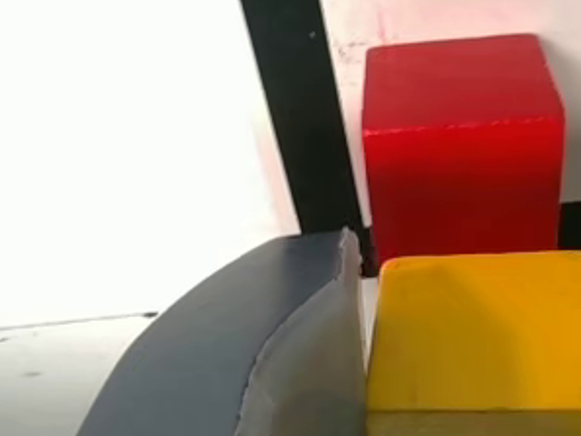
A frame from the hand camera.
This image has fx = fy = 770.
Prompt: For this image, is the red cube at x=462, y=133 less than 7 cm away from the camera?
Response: no

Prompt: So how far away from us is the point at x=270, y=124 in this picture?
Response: approx. 19.6 cm

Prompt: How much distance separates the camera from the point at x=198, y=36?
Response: approx. 18.5 cm

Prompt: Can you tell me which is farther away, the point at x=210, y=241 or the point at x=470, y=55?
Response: the point at x=210, y=241

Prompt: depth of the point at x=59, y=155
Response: approx. 20.7 cm

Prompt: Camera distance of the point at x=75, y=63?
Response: approx. 19.3 cm

